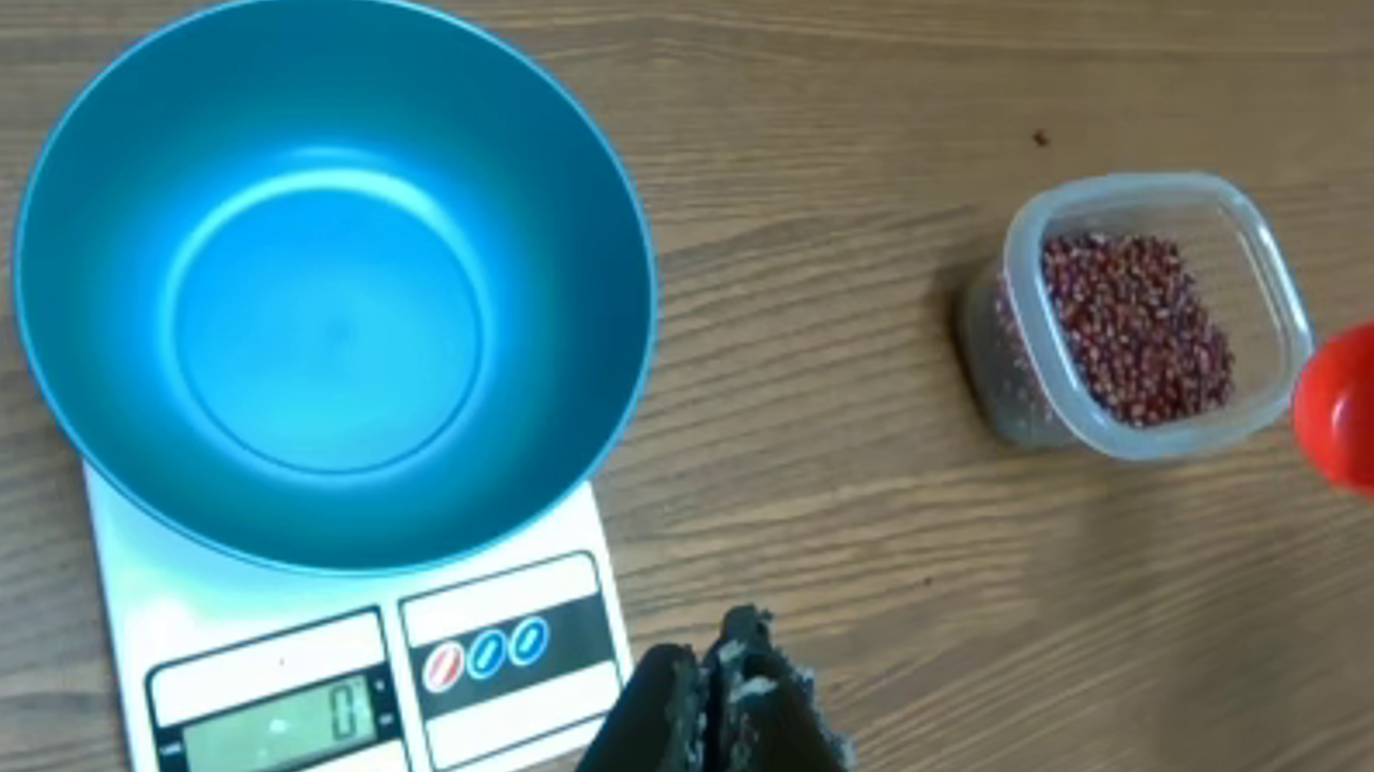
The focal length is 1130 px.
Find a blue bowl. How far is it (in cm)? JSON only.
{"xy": [340, 278], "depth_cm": 36.3}
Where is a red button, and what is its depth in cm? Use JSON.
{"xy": [448, 662], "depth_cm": 35.8}
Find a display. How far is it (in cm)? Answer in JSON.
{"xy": [299, 728], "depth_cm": 33.4}
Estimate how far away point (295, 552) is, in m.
0.289
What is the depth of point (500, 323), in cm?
37.7
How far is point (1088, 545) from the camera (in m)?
0.512
